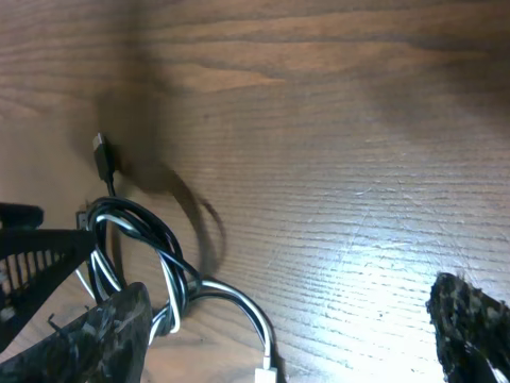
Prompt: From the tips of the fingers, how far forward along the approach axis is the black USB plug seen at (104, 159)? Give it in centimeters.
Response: 19.3 centimeters

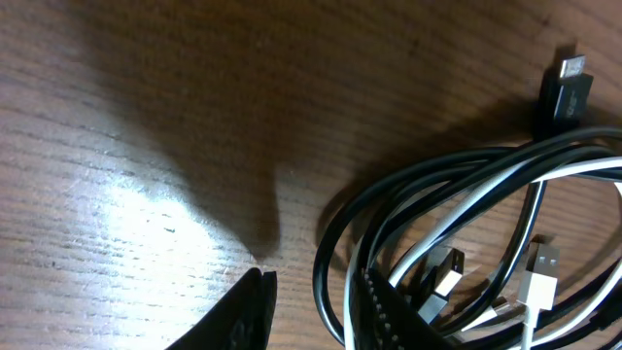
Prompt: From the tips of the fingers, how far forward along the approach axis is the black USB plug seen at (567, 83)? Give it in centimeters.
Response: 2.3 centimeters

